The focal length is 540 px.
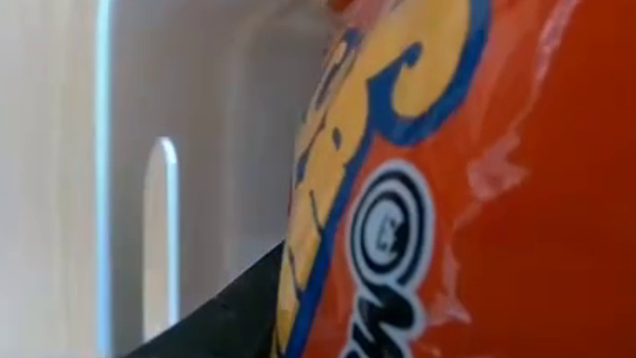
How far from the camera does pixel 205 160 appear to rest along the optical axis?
14.4 centimetres

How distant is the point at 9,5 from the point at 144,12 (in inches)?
1.45

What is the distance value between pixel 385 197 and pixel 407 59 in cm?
1.6

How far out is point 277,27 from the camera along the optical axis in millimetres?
140

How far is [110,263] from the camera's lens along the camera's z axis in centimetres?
13.6

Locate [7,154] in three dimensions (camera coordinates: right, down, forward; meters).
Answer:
(-0.080, -0.007, 0.144)

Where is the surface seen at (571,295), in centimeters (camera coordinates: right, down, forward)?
(2.3, 1.1, 4.8)

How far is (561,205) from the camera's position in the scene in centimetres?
4.9

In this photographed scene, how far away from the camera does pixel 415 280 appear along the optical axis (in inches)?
2.19

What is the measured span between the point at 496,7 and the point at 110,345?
0.124 metres

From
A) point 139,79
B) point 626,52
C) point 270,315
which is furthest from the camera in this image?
point 139,79

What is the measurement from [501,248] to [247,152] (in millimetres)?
102

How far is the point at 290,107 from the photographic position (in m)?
0.142

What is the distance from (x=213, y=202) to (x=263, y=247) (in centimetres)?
1.8

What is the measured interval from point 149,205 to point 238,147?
0.094 feet

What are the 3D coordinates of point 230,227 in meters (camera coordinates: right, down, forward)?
(-0.023, 0.013, 0.149)

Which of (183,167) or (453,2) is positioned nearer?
(453,2)

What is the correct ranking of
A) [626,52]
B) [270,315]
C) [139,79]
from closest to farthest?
[626,52] < [270,315] < [139,79]

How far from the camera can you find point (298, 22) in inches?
5.49

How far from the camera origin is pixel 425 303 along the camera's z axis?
0.055 meters

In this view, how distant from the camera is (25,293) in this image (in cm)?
15.1

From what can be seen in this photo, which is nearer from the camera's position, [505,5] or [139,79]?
[505,5]

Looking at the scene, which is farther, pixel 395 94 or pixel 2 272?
pixel 2 272
